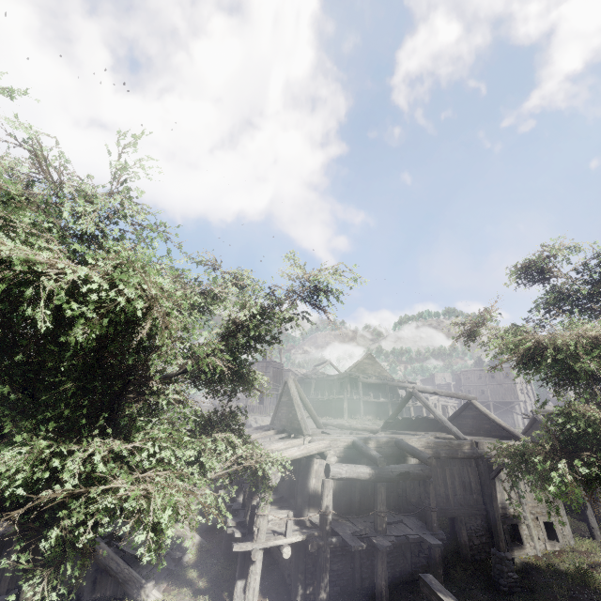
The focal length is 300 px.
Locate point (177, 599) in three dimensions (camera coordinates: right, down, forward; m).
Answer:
(-4.83, 11.78, 11.84)

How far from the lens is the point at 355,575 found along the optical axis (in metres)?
12.4

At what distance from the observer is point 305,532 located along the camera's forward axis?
423 inches

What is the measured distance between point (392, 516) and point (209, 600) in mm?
7946

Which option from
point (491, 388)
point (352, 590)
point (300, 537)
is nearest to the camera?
point (300, 537)

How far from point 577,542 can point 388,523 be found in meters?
11.6

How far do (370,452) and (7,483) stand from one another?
11.9 metres

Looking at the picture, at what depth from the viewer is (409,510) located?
45.8 ft

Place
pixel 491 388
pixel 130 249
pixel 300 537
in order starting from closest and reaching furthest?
pixel 130 249, pixel 300 537, pixel 491 388

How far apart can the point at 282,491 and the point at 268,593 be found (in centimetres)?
406

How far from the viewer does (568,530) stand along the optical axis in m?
15.8

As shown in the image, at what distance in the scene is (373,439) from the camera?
14789mm

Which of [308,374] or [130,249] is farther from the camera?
[308,374]

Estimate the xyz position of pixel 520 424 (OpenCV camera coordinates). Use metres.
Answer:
(38.17, 21.57, 52.09)

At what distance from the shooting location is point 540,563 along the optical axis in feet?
45.8

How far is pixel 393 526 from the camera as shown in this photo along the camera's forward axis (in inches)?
477

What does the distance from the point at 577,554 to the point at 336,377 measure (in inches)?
1052

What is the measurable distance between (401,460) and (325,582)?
631 centimetres

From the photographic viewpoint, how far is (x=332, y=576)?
12.2m

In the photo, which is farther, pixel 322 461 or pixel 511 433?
pixel 511 433

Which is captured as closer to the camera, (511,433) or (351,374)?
(511,433)

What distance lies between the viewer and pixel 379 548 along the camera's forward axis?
34.0 feet

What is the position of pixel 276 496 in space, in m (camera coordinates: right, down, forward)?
(-1.18, 9.67, 14.84)
